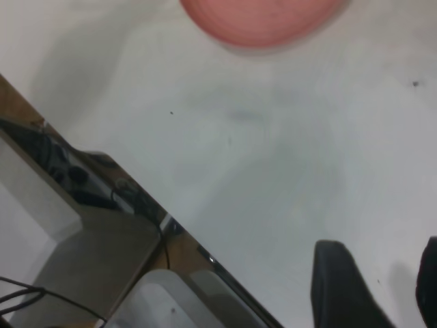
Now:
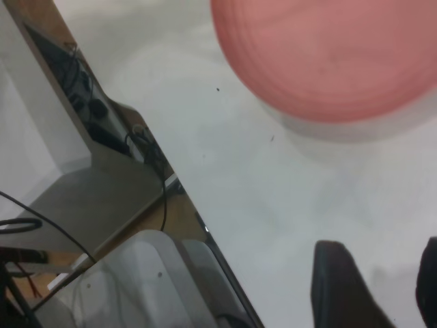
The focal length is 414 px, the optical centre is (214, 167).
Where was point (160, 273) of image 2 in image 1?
[173, 309]
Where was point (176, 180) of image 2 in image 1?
[171, 220]
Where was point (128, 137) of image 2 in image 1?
[113, 193]
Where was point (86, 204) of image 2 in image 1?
[88, 268]
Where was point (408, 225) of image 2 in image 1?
[367, 181]
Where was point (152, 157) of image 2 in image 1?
[141, 206]
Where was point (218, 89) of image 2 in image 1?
[171, 113]
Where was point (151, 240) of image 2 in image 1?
[156, 279]
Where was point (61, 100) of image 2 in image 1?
[40, 174]
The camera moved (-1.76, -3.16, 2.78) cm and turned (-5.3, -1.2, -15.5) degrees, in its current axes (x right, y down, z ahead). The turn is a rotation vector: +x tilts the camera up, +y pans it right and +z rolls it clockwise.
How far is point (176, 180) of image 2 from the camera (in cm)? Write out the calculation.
Same point in image 1: (171, 220)
Lens distortion: small
Corrected for the turn = (171, 220) rotated by (5.3, 1.2, 15.5) degrees = (173, 170)
Parallax in y = 170 - 180 = -10 px
Pixels from centre = 170 - 167 = 3 px
Depth = (focal length * move down - pixels from centre * move ahead) / parallax = (414 * (-3.16) - 3 * 2.78) / (-10) = (-1308.24 - 8.34) / (-10) = -1316.58 / (-10) = 131.7 cm
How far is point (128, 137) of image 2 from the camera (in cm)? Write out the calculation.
Same point in image 1: (113, 193)
Lens distortion: small
Corrected for the turn = (113, 193) rotated by (5.3, 1.2, 15.5) degrees = (124, 128)
Parallax in y = 128 - 137 = -9 px, too small to triangulate
Estimated depth: about 142.7 cm
